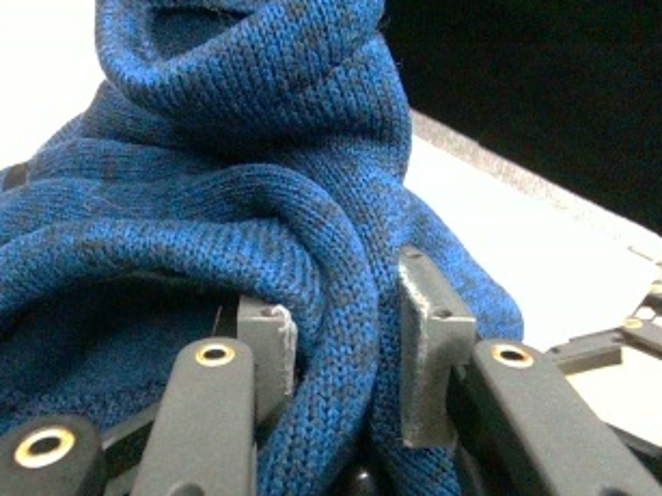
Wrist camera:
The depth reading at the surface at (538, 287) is 0.300 meters.
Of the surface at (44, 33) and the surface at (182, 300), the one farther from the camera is the surface at (44, 33).
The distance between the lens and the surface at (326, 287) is 0.087 meters.
